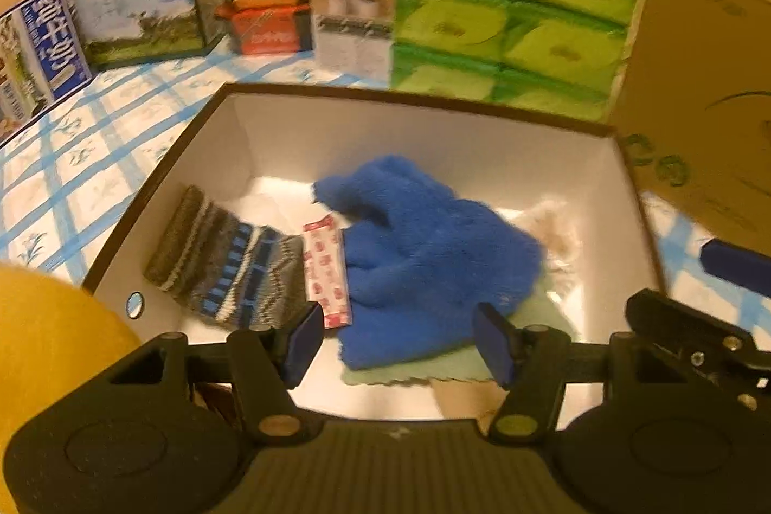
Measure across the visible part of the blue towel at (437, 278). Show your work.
True size ≈ 12.4 cm
Edges: (419, 169), (449, 348)
Size in the image = √((449 − 419)² + (348 − 169)²) = 181 px
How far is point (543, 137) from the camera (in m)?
0.315
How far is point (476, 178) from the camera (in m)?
0.360
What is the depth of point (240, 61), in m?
0.592
